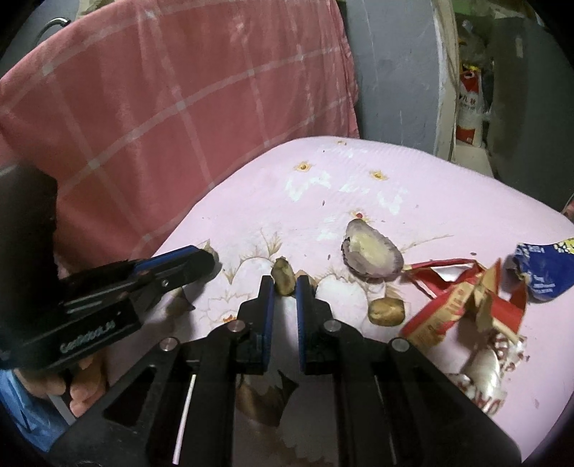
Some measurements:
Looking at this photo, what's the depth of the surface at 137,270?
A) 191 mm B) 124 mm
B

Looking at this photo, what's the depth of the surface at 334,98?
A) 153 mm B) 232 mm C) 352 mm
C

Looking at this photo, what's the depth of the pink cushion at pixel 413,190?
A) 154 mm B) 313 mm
A

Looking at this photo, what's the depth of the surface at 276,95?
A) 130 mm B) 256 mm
B

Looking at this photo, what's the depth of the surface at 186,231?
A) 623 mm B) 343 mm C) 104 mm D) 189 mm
D

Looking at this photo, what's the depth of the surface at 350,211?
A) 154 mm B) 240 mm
A

